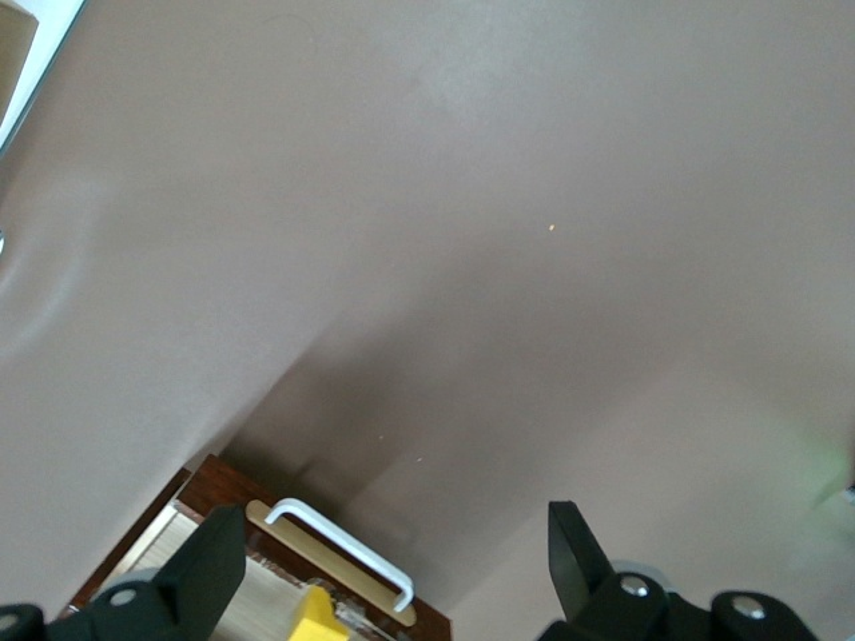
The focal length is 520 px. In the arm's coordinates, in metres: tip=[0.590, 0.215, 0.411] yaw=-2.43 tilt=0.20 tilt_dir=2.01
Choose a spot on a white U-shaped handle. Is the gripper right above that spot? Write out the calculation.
White U-shaped handle: at (289, 506)
Spot straight below the gripper: (437, 259)
Error right in the picture ≈ -0.135 m
Error up in the picture ≈ -0.206 m
Picture right, in the arm's axes = (cos(yaw), sin(yaw)) = (cos(-2.43), sin(-2.43)) = (-0.757, -0.653)
Picture up, in the arm's axes = (-sin(yaw), cos(yaw)) = (0.653, -0.757)
Move = error right × picture right + error up × picture up = -0.135 × (-0.757, -0.653) + (-0.206) × (0.653, -0.757) = (-0.032, 0.244) m
New position = tip + move = (0.590, 0.215) + (-0.032, 0.244) = (0.558, 0.459) m
Distance to move = √((-0.032)² + 0.244²) = 0.246 m
Lined up (within 0.02 m)? 0.246 ≥ 0.02, so no
